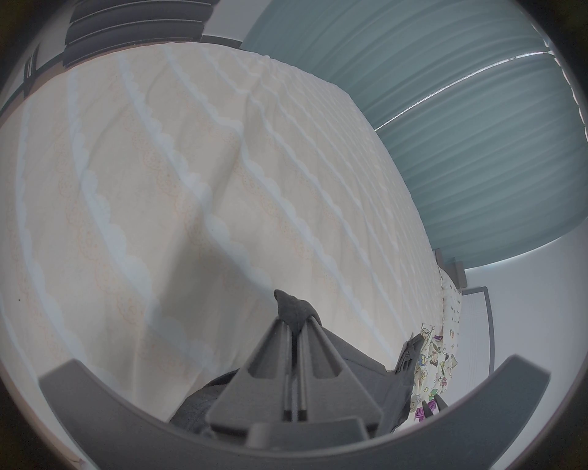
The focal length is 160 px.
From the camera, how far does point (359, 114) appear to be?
656 millimetres

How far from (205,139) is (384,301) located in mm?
371

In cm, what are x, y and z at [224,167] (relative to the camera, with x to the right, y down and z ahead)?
(-6.5, -6.5, 13.8)

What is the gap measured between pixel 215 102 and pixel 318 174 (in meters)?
0.18

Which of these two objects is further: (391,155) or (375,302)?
(391,155)

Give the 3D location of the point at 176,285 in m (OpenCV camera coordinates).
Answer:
(-0.081, 0.035, 0.093)

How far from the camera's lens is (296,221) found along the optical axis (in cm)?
17.9

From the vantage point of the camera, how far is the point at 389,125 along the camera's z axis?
969 millimetres

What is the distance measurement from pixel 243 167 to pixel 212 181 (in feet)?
0.13

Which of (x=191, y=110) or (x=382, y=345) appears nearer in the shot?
(x=191, y=110)

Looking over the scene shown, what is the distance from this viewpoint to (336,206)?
23.9 cm

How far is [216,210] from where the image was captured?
0.13 metres

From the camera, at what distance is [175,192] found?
0.11 metres

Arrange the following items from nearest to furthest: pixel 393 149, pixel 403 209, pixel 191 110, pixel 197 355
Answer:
pixel 197 355
pixel 191 110
pixel 403 209
pixel 393 149

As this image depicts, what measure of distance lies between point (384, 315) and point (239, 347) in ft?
0.89

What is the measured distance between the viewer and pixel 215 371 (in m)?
0.09

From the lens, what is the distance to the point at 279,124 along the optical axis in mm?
214

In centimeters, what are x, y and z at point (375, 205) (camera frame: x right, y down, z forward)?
(19.9, -7.0, 35.1)

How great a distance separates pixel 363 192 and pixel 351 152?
0.12m

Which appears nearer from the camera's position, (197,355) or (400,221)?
(197,355)

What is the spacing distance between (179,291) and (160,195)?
0.07m

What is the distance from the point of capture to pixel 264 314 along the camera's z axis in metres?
0.13

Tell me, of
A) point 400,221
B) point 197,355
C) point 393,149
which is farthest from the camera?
point 393,149
